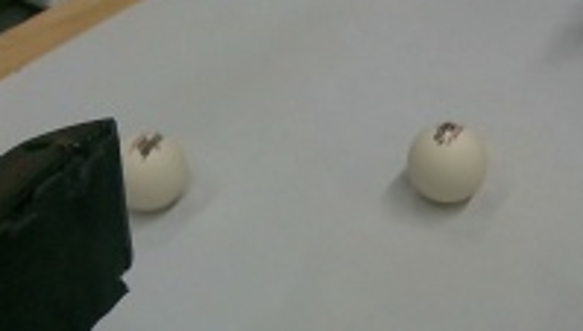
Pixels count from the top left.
### Estimate depth: the surface at x=379, y=300.
0.284 m

### Next, the distance between the surface at x=21, y=80 and the surface at x=379, y=300.
0.300 m

### Give me the range from the camera to the surface at x=306, y=188.
0.342 m

